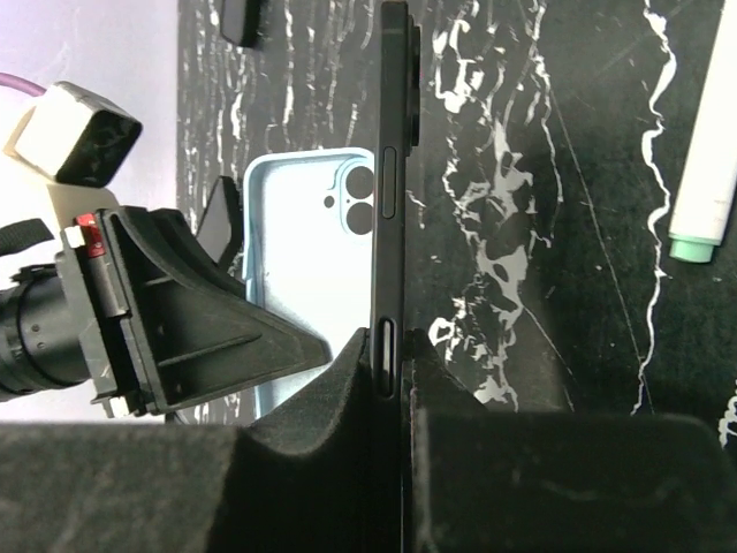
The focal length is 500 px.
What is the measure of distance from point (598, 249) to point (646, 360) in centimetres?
3.8

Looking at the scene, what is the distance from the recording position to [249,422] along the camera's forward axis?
463mm

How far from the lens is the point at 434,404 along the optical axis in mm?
87

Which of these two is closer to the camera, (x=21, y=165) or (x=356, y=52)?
(x=21, y=165)

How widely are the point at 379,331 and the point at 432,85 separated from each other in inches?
6.23

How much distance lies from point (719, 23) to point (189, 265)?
242 mm

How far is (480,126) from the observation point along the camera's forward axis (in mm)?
205

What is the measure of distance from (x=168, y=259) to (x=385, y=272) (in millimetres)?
165

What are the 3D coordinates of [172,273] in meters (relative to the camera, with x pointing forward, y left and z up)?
(0.246, 0.092, 0.001)

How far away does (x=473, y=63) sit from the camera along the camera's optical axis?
208 millimetres

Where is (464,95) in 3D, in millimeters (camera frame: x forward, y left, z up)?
(213, -42, 78)

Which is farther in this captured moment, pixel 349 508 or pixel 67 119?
pixel 67 119

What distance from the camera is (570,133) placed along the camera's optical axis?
0.167 metres

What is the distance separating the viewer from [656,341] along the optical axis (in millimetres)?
142

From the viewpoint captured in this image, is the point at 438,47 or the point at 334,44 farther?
the point at 334,44

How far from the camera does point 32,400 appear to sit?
0.643 metres

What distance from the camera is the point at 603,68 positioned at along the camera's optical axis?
0.156 meters

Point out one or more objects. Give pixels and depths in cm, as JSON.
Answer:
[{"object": "empty case", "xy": [309, 255], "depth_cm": 25.9}, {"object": "marker", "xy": [723, 128], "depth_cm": 11.9}, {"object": "phone", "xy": [394, 173], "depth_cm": 11.6}]
